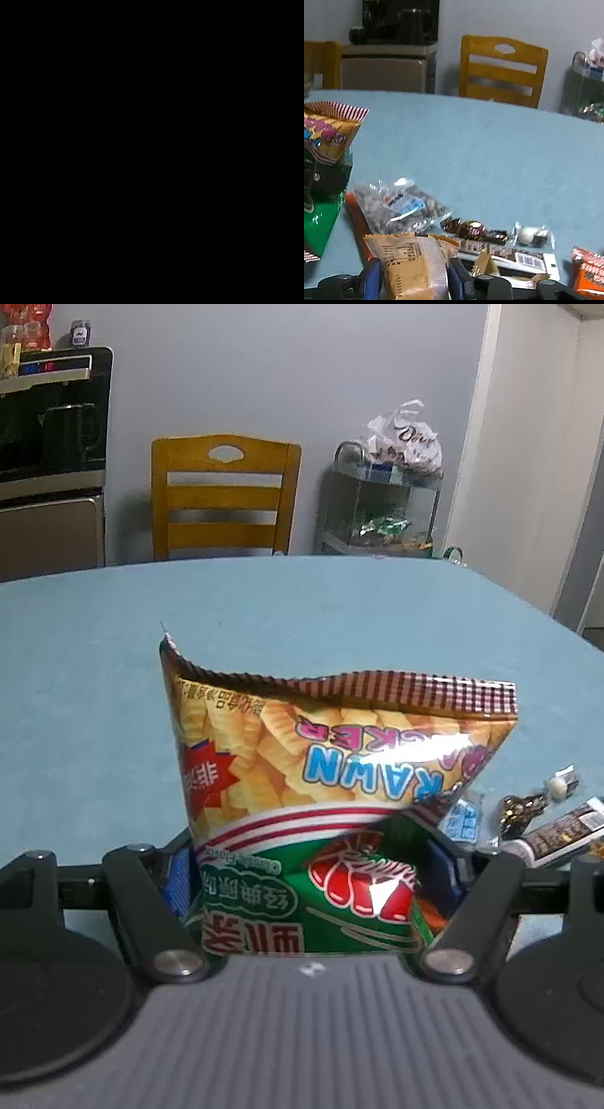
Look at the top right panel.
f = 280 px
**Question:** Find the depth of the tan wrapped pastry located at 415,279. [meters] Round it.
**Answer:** Roughly 0.11 m.

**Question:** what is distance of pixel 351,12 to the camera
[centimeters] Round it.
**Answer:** Roughly 147 cm.

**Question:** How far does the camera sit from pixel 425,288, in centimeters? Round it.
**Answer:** Roughly 10 cm.

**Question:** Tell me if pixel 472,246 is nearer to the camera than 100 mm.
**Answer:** No.

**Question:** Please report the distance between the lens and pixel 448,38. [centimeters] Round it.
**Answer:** Roughly 151 cm.

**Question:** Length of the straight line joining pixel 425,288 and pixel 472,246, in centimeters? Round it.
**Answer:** Roughly 14 cm.

